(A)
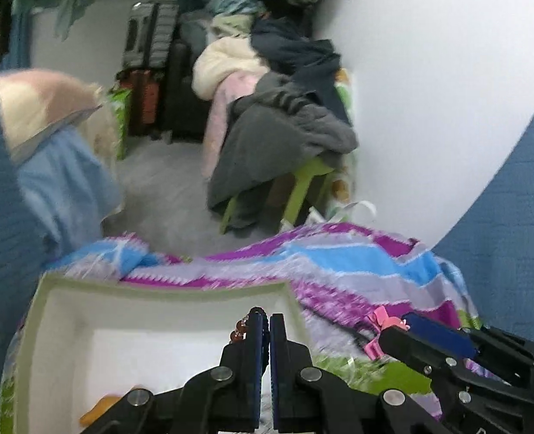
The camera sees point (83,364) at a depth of 216 mm.
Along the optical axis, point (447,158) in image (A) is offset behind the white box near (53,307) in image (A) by 385 mm.
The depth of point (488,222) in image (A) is 414 mm.
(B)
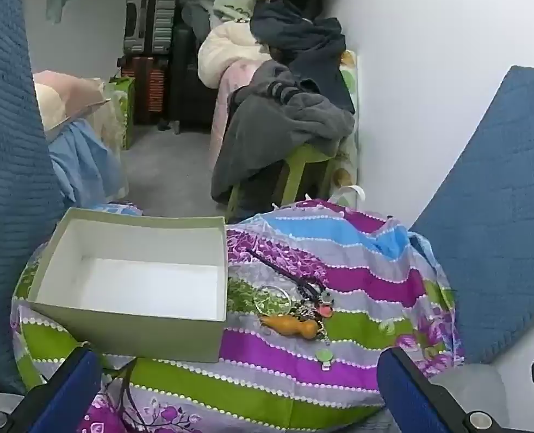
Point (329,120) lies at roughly 929 mm from the camera.
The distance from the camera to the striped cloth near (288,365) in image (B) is 434 mm.
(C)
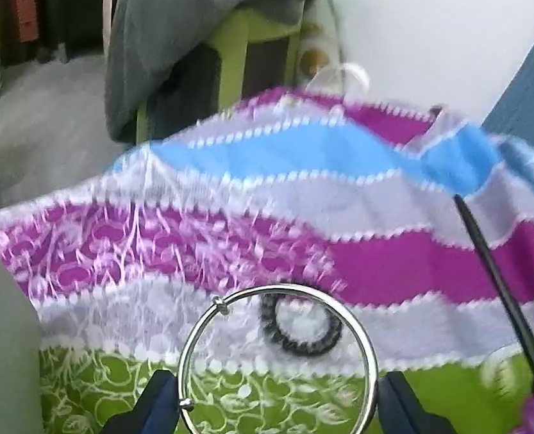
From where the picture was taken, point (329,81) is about 578 mm away.
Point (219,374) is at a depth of 205 mm.
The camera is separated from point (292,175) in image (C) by 317 mm.
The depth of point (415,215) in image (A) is 681 mm.
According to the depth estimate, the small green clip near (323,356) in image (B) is 459 mm from the camera.
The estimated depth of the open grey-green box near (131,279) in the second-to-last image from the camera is 497 mm.
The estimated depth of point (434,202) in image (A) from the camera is 617 mm.
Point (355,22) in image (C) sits 733 mm from the camera.
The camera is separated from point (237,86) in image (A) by 955 mm.
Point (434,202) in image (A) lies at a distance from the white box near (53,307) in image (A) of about 791 mm.
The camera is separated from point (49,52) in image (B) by 1856 mm.
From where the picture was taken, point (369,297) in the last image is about 261 mm away.
